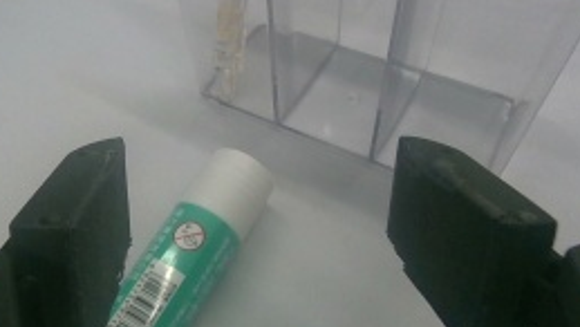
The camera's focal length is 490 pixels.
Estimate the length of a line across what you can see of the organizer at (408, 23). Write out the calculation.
Actual span ≈ 13.0 cm
Opposite edges: (189, 40), (578, 40)
Span in pixels = 578 - 189 = 389 px
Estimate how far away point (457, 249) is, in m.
0.08
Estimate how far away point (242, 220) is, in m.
0.16
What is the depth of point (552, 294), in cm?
6.9
